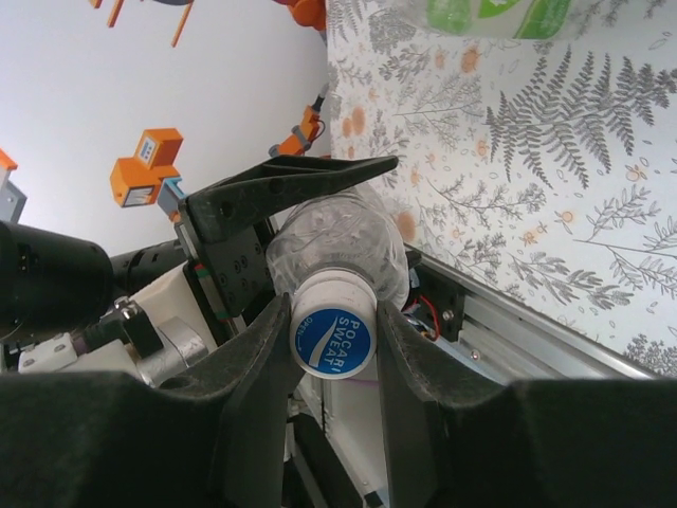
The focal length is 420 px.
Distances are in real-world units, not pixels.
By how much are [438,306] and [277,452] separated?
0.387 m

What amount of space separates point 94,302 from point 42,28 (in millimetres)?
535

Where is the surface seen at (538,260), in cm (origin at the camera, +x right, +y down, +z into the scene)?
(16.8, 0.7, 35.2)

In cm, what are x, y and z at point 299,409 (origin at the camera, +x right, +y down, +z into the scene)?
(-11.9, 45.8, 121.5)

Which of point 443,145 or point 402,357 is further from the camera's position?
point 443,145

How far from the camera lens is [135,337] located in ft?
0.470

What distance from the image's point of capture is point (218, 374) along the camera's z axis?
0.260 ft

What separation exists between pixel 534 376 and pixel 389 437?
1.037 feet

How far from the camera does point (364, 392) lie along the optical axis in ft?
2.469

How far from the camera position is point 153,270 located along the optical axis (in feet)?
0.762

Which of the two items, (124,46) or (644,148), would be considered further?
(124,46)

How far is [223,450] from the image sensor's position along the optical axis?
6.3 centimetres

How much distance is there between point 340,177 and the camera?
22.3 centimetres

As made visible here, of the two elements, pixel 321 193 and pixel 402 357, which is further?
pixel 321 193

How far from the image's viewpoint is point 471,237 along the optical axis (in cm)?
42.5

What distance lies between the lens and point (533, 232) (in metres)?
0.353

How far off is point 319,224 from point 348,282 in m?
0.063

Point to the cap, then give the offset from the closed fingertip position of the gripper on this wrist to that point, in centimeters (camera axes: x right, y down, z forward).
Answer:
(336,341), offset (0.1, 1.0, -1.3)
